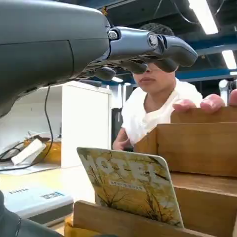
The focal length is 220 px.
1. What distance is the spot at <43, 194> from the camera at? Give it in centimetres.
26.8 centimetres
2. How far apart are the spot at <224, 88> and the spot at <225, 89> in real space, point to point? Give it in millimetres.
13 millimetres
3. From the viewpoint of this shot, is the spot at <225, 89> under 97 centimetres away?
No
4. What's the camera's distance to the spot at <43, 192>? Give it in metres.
0.274 metres
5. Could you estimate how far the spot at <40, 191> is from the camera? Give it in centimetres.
28.0 centimetres
